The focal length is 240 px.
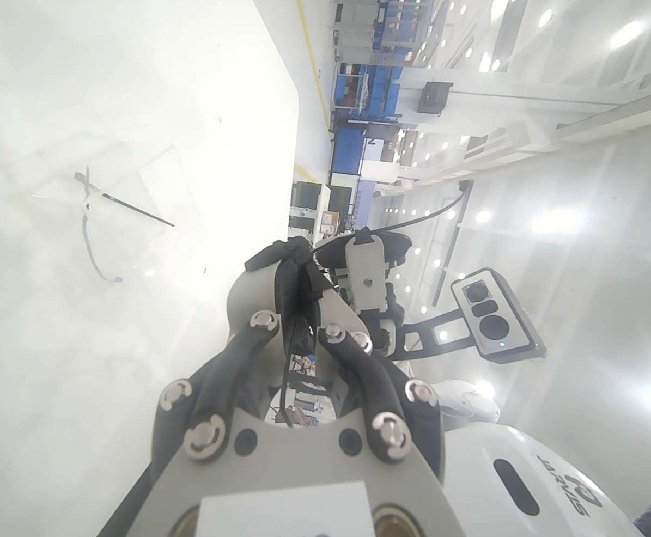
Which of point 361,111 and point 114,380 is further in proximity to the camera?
point 361,111

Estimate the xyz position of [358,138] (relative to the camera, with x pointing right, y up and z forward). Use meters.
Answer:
(0.658, 2.788, 5.316)

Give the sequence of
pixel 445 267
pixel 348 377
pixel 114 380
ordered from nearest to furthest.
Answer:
pixel 348 377
pixel 114 380
pixel 445 267

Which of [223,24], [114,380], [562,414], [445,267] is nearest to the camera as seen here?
[114,380]

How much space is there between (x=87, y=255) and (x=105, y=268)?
0.76 inches

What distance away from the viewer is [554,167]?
454.0 cm

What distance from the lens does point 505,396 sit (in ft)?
15.94

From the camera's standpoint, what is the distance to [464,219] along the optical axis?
19.598 feet

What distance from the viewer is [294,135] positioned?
0.69 metres

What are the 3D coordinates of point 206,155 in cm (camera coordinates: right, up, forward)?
(-15.6, 14.6, 30.1)

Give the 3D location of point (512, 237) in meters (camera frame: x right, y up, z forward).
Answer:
(3.475, 0.584, 4.925)

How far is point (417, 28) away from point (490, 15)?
1.42m

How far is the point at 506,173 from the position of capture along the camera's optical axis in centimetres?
515.1

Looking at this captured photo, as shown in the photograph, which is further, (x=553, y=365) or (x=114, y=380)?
(x=553, y=365)

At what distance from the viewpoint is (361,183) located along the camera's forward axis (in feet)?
19.71

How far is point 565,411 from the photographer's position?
4.07 metres

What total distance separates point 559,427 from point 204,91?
19.541ft

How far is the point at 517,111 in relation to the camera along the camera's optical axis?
470.9 centimetres

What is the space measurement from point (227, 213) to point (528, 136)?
6.13 metres

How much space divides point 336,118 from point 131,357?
5.80 meters

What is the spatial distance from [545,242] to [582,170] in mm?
1188

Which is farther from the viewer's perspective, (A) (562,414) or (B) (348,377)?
(A) (562,414)

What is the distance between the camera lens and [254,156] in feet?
1.47
